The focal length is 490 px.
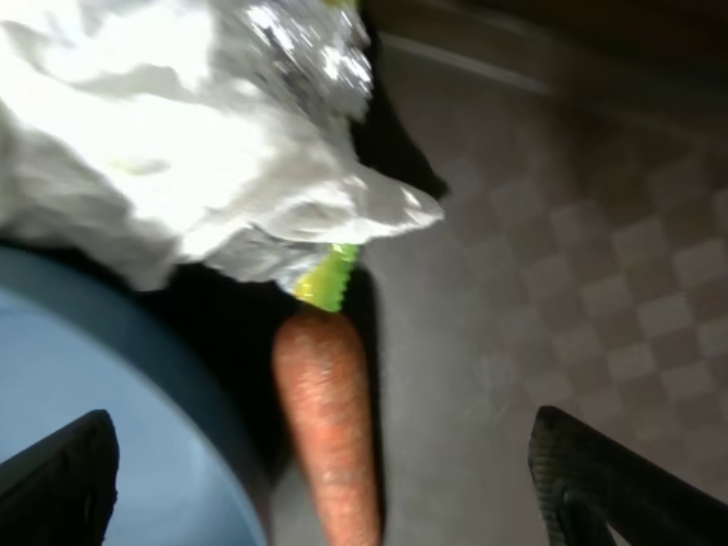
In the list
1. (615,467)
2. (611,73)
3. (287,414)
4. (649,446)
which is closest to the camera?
(615,467)

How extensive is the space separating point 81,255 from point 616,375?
0.17 metres

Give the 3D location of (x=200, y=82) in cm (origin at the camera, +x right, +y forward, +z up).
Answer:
(-3.8, 11.1, 4.4)

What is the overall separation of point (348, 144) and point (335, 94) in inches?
0.49

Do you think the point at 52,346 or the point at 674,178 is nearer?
the point at 674,178

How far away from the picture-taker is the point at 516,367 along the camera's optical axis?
0.16m

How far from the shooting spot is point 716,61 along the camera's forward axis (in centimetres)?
12.7

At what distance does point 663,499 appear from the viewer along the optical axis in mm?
65

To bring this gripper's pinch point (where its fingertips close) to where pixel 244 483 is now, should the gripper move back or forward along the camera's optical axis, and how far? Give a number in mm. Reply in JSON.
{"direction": "forward", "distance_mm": 47}

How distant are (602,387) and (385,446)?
0.07 m

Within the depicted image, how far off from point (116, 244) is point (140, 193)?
2.0cm

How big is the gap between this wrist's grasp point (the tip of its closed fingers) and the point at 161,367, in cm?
6.1

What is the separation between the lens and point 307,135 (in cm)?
11.9

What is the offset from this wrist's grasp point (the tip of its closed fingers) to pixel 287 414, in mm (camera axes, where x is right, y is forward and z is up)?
(-14, 56, -9)

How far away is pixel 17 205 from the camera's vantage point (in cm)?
13.5

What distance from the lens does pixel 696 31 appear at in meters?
0.12

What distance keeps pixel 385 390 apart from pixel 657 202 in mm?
98

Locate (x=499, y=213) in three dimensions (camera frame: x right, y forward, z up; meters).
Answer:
(0.038, 0.144, 0.017)

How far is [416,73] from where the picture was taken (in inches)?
5.14

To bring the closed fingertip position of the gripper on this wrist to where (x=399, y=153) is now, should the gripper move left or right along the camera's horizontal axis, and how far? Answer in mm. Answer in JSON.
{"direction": "right", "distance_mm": 20}

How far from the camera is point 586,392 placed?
0.544 ft

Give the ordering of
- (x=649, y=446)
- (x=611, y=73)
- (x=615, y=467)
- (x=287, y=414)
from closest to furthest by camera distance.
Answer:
1. (x=615, y=467)
2. (x=611, y=73)
3. (x=287, y=414)
4. (x=649, y=446)

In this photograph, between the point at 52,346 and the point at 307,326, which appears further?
the point at 52,346

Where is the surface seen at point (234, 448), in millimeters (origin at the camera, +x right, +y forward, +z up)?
(-39, 144, -52)

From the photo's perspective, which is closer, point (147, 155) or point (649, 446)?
point (147, 155)

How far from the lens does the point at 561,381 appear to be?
0.541 feet

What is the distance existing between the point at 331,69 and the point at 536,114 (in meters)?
0.06
